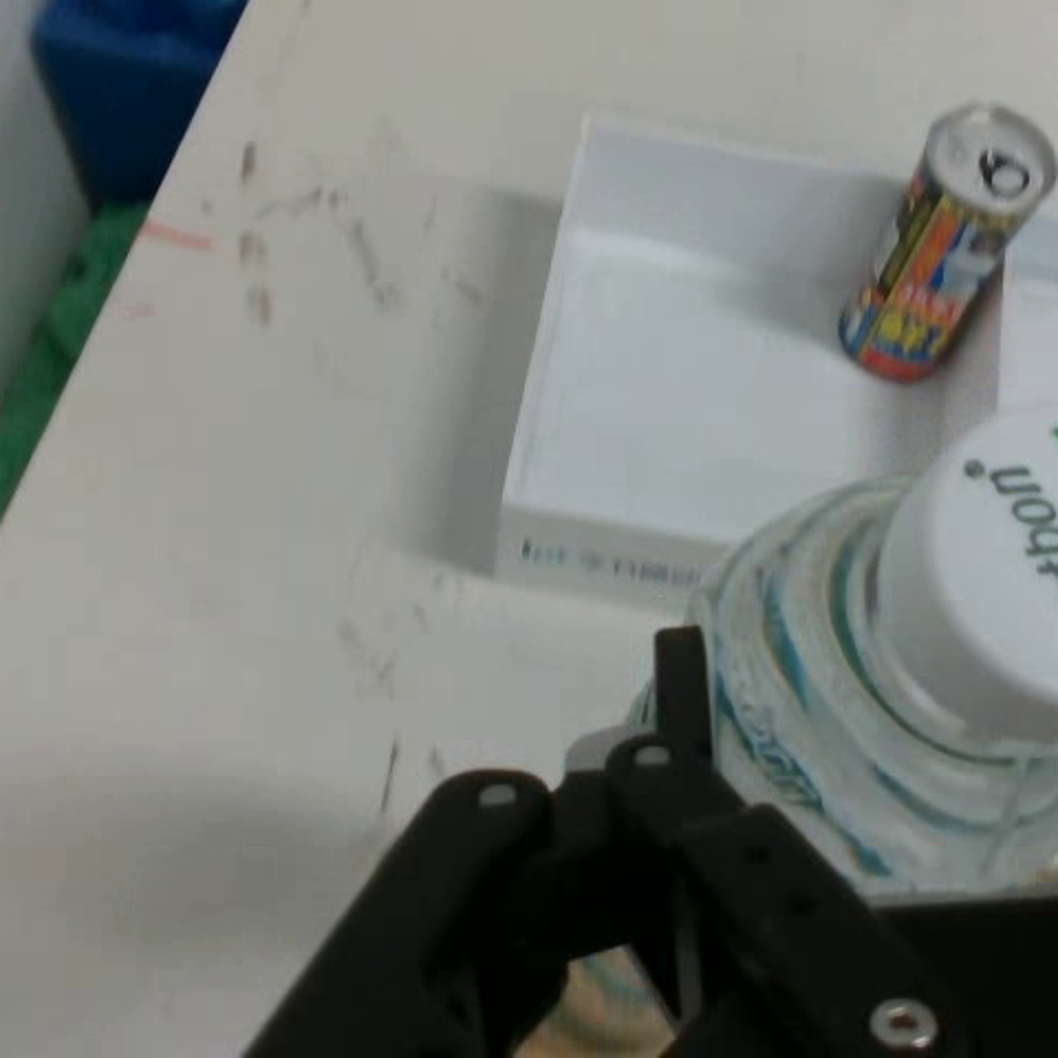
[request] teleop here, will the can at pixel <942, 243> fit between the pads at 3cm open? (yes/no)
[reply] no
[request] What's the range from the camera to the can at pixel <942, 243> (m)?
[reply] Roughly 0.549m.
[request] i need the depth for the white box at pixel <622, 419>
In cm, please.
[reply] Depth: 60.7cm.
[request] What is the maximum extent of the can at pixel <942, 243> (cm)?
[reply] My estimate is 13.5cm.
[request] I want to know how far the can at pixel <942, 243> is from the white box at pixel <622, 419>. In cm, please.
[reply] 16.0cm
